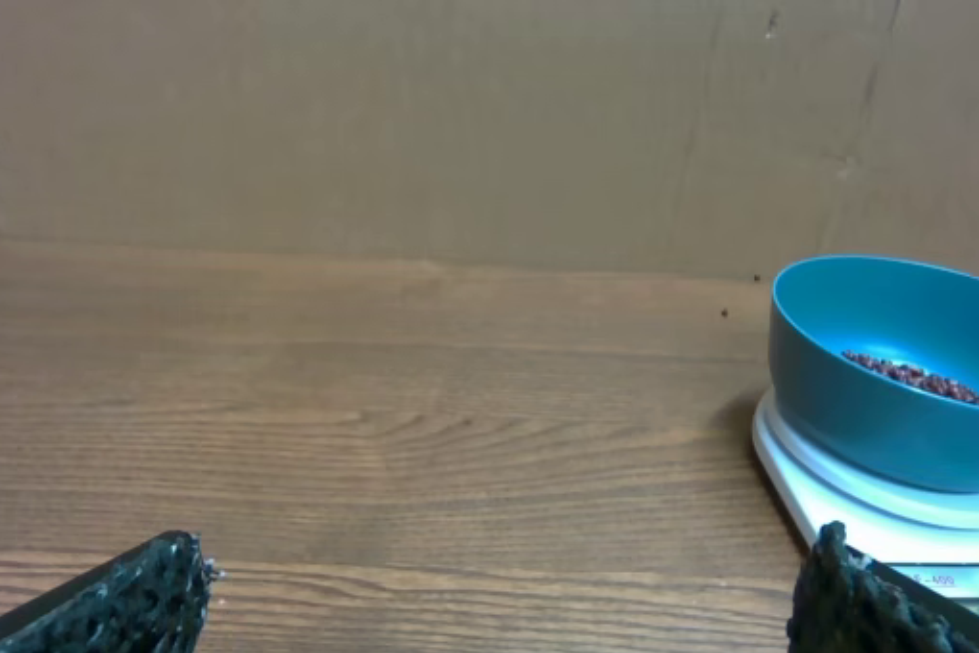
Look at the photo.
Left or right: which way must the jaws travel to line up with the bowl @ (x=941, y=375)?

Right.

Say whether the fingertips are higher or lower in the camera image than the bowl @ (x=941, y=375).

Lower.

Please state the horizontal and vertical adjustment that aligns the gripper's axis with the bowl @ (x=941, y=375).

Right by 0.268 metres and down by 0.112 metres.

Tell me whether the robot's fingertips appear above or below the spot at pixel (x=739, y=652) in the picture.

Above.

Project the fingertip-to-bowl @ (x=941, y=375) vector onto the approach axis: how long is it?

0.267 metres.

